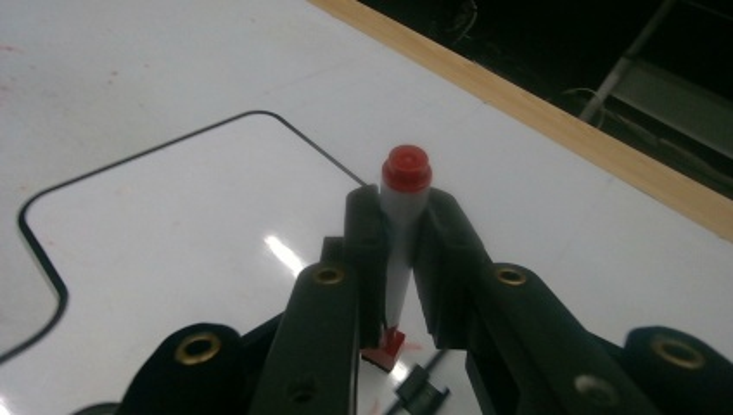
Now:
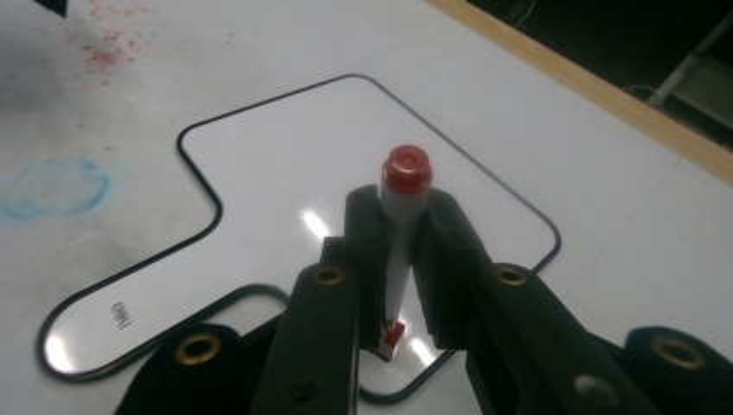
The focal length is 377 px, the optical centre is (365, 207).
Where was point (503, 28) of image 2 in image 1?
[431, 46]
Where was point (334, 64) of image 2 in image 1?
[236, 100]
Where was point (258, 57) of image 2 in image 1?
[145, 98]
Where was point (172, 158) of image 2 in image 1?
[14, 235]
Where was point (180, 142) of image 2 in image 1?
[24, 215]
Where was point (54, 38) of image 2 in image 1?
out of view
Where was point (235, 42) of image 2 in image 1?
[119, 81]
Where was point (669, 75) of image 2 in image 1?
[607, 77]
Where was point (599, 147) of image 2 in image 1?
[527, 172]
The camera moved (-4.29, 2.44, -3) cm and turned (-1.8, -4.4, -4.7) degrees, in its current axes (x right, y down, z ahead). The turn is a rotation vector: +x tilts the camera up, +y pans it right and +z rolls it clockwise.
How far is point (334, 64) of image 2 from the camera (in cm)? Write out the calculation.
Match in image 1: (236, 100)
Lens distortion: small
Corrected for the turn = (236, 100) rotated by (1.8, 4.4, 4.7) degrees = (276, 81)
Disparity in x = 276 - 334 = -58 px
Pixels from centre = 276 - 365 = -89 px
Depth = (focal length * move right - pixels from centre * move ahead) / disparity = (377 * (-4.29) - (-89) * (-3)) / (-58) = (-1617.33 - 267) / (-58) = -1884.33 / (-58) = 32.5 cm
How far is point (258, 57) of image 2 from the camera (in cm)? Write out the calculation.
Match in image 1: (145, 98)
Lens distortion: small
Corrected for the turn = (145, 98) rotated by (1.8, 4.4, 4.7) degrees = (190, 74)
Disparity in x = 190 - 258 = -68 px
Pixels from centre = 190 - 365 = -175 px
Depth = (focal length * move right - pixels from centre * move ahead) / disparity = (377 * (-4.29) - (-175) * (-3)) / (-68) = (-1617.33 - 525) / (-68) = -2142.33 / (-68) = 31.5 cm
